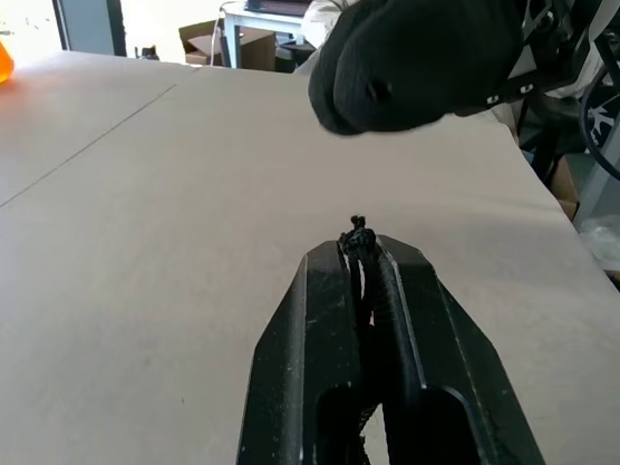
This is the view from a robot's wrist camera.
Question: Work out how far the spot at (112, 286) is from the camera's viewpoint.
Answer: roughly 9.1 inches

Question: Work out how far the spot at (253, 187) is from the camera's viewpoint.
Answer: roughly 13.0 inches

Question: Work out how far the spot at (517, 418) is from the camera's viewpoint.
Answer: roughly 2.3 inches

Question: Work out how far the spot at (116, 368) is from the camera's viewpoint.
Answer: roughly 7.5 inches

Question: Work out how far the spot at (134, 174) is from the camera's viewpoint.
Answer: roughly 13.3 inches

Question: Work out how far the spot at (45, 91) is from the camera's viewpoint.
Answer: roughly 19.4 inches

